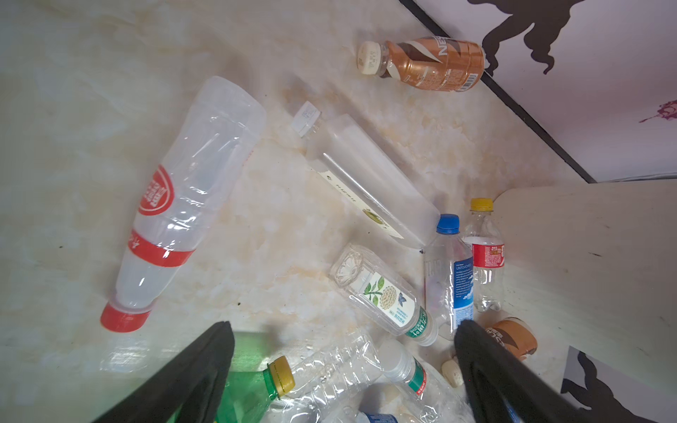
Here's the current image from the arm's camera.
Question: Between the frosted bottle seen at [196, 175] and the green bottle seen at [252, 390], which object is the closer one to the gripper's fingertips?
Answer: the frosted bottle

Question: In the camera image, which side of the brown-orange bottle seen at [438, 63] is the hand on: right or left?
Answer: left

Question: With respect to the picture, does the brown-orange bottle seen at [438, 63] head down or up to reach the frosted bottle seen at [196, 175]?
Answer: down

Question: Seen from the camera, does the frosted bottle seen at [196, 175] appear farther or closer than the brown-orange bottle seen at [438, 63]?
Answer: closer

